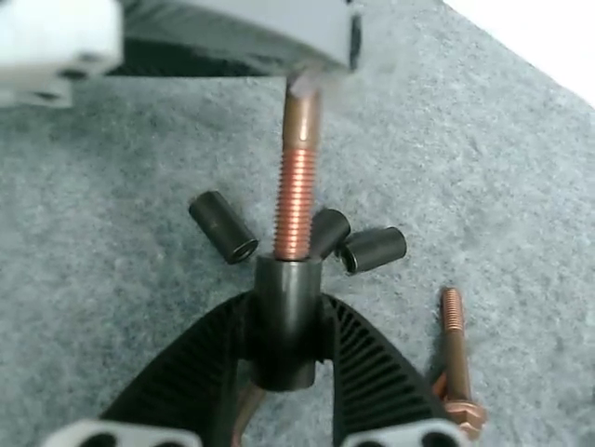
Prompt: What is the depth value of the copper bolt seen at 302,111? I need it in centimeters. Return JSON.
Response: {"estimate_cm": 11.8}

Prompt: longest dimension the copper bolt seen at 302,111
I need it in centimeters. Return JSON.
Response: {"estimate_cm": 4.6}

